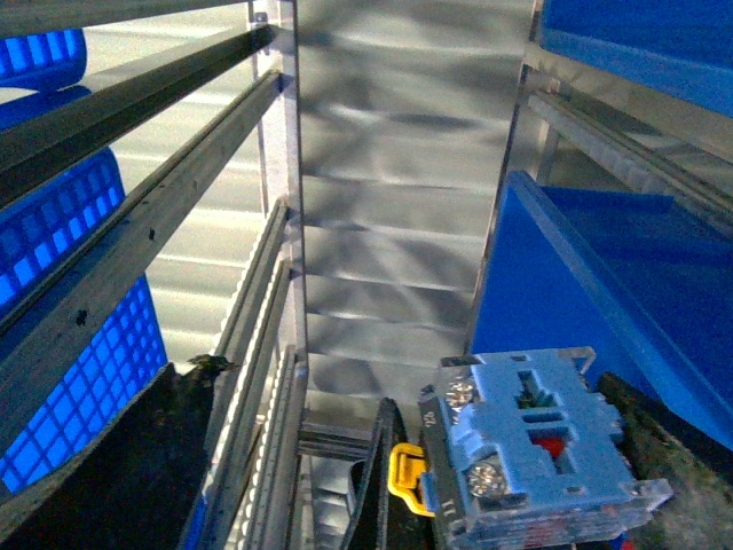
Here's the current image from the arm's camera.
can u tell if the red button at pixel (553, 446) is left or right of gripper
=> Right.
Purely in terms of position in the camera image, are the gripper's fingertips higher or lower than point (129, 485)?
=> Higher.
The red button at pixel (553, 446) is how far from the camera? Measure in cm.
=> Approximately 9cm.
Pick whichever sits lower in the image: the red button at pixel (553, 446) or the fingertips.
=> The red button at pixel (553, 446).
